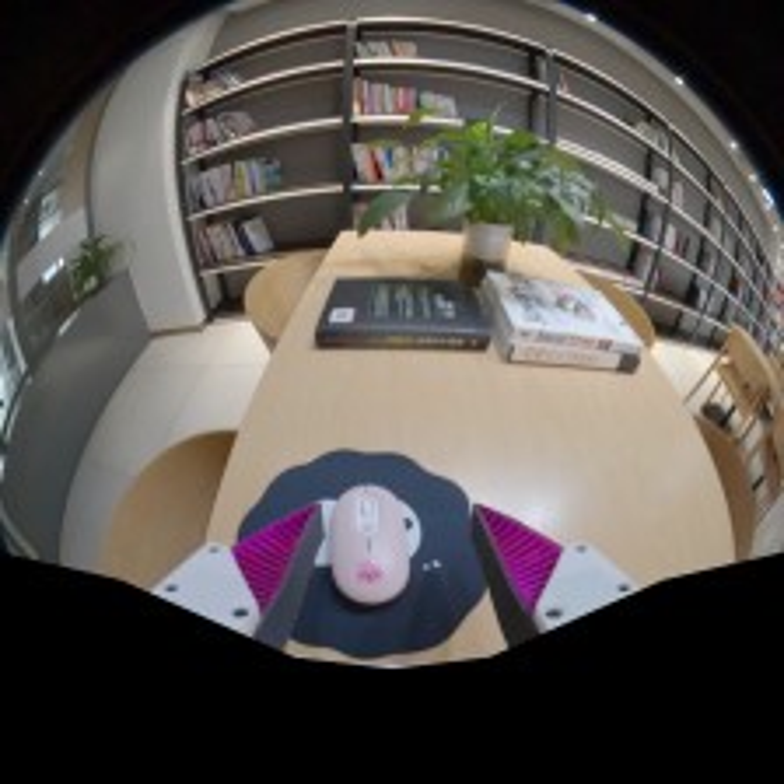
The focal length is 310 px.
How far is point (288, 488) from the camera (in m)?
0.272
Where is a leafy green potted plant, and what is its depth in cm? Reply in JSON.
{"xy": [498, 187], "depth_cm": 36.0}
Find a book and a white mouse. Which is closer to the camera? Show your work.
Book: pixel (358, 313), depth ≈ 44.5 cm
White mouse: pixel (369, 547), depth ≈ 20.1 cm
Comparison: 20.1 < 44.5
Closer: white mouse
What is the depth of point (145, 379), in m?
1.541
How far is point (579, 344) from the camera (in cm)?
39.2
